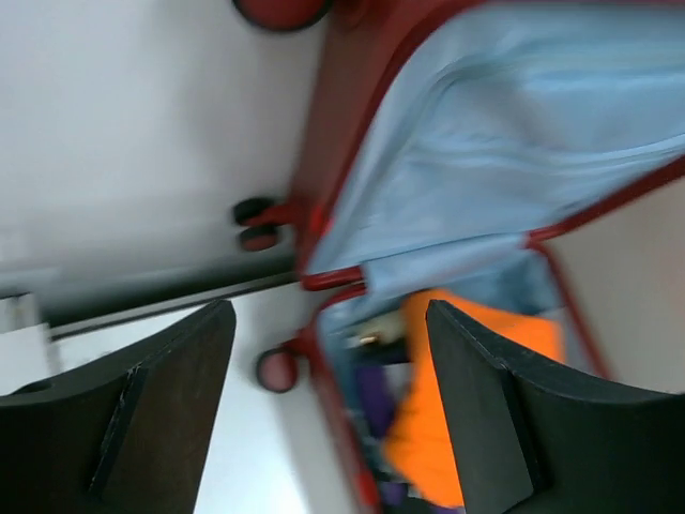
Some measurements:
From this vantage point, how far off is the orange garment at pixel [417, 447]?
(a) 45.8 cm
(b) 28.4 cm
(a)
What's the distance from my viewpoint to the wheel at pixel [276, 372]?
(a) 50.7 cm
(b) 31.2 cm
(a)
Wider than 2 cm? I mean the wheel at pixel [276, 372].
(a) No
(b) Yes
(b)
